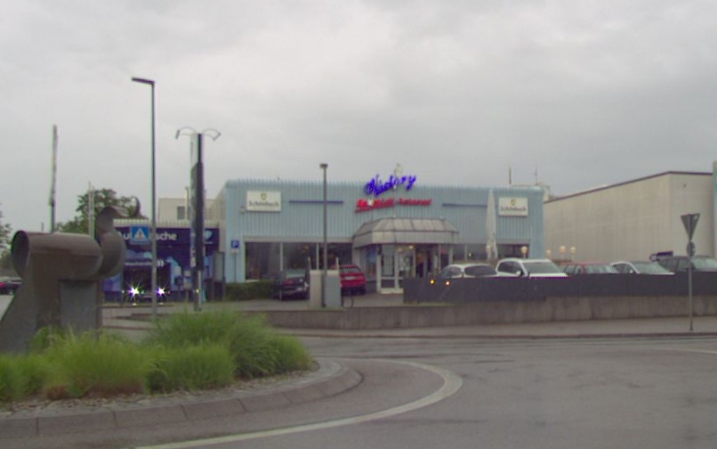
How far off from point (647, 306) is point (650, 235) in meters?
21.6

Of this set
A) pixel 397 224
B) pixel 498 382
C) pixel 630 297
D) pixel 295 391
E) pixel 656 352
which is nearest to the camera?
pixel 295 391

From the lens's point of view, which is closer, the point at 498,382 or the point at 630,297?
the point at 498,382

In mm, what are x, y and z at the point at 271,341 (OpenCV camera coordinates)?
(-1271, 1674, 13097)

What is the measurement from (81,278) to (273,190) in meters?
33.7

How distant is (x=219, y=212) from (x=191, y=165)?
61.5 feet

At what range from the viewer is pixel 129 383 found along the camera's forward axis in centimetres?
1071

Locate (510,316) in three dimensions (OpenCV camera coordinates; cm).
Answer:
(506, 297, 2918)

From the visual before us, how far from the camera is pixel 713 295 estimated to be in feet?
101

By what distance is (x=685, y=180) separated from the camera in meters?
49.3

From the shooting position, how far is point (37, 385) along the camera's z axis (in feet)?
37.0

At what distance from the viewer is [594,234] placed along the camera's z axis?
57251mm

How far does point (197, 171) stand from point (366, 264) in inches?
658

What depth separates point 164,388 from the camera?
36.3 feet

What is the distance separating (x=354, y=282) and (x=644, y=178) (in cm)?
1967

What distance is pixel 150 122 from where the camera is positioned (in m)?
31.3

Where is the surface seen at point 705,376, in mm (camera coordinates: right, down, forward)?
(4894, 2075, 12165)

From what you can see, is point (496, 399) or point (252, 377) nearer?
point (496, 399)

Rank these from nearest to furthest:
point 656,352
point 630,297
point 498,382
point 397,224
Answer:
point 498,382, point 656,352, point 630,297, point 397,224

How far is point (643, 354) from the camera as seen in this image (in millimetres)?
16093

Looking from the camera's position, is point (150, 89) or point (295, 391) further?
point (150, 89)

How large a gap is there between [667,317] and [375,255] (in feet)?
63.5

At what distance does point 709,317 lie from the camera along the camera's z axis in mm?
27196
